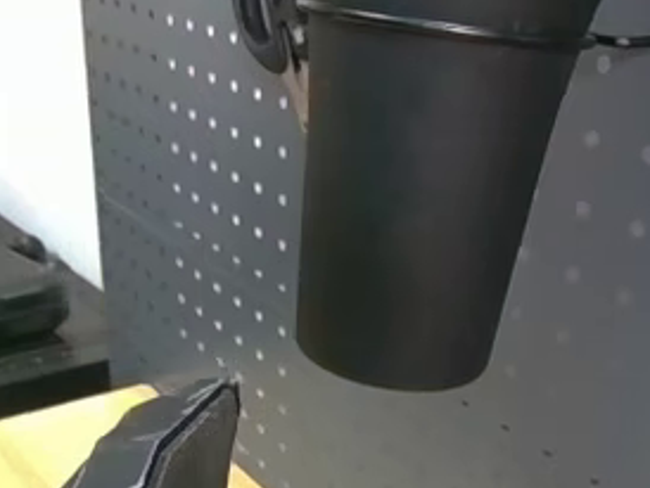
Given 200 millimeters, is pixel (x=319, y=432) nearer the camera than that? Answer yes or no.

no

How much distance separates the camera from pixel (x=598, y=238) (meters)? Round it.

I'd say 0.32 meters.

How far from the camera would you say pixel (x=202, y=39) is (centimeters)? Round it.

Estimated at 54 centimeters.

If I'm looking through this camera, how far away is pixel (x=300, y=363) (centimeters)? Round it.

Roughly 50 centimeters from the viewpoint.

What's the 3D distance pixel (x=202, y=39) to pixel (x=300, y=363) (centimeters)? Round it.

Estimated: 18 centimeters.

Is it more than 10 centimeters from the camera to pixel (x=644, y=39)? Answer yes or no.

yes

